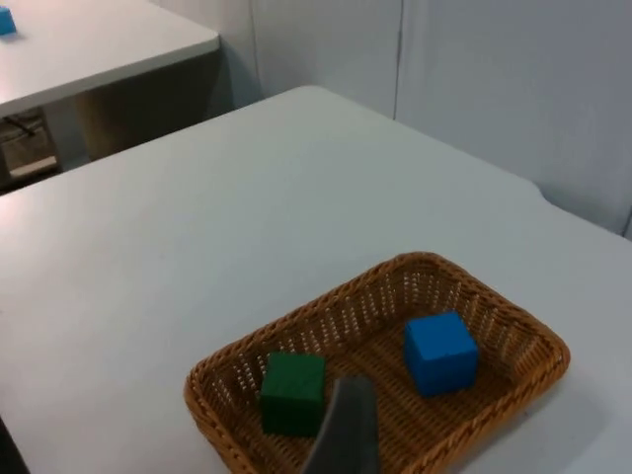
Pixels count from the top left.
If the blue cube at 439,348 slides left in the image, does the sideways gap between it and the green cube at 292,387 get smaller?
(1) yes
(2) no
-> 1
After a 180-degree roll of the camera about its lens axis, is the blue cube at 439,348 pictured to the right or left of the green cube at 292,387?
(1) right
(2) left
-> 2
